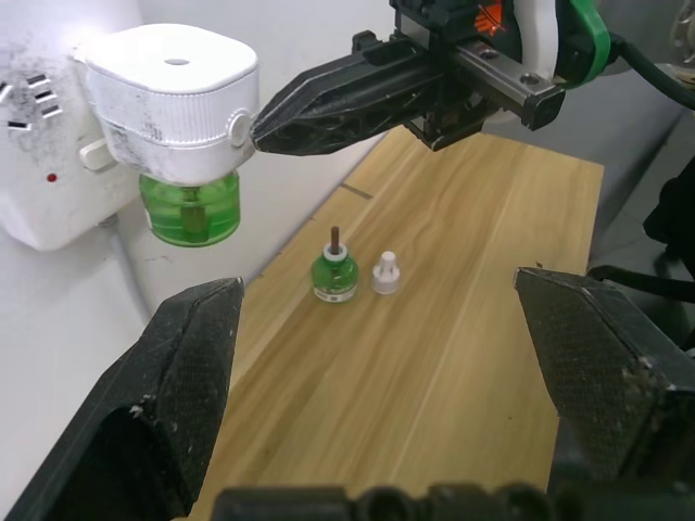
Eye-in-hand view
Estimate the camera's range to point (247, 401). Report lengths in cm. It's about 33.9 centimeters away.
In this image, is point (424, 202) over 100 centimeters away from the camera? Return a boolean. False
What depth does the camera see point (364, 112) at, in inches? Around 6.2 inches.
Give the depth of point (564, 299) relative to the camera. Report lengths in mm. 85 millimeters, roughly.
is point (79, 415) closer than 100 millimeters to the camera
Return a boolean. True
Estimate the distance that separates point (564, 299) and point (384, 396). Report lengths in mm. 283 millimeters or so.
